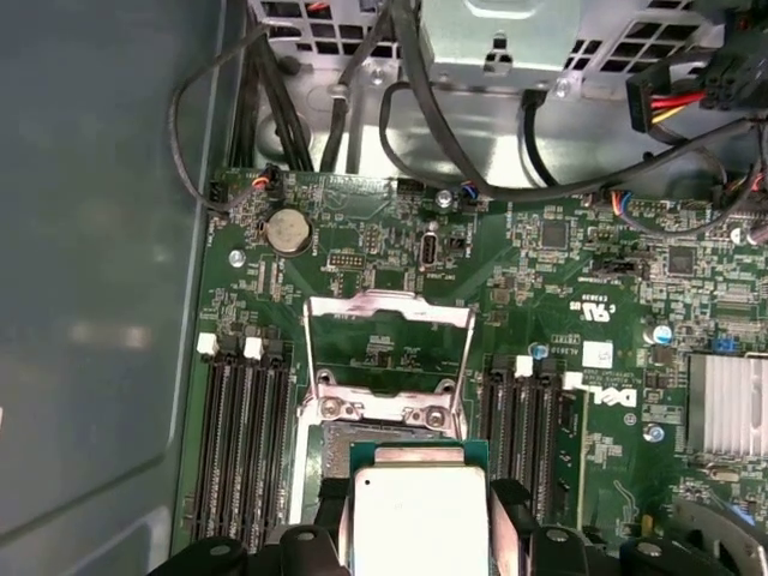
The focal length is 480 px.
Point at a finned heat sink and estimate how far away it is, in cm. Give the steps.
Location: (726, 403)
Opposite edges: (727, 355), (727, 455)
Span in the image = 455 - 355 = 100 px
Actual span ≈ 4.2 cm
Depth = focal length · actual span / span in the image = 480 · 4.2 / 100 = 20.2 cm
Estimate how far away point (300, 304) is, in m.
0.22
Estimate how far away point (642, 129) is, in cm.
19.1
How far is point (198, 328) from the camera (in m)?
0.22
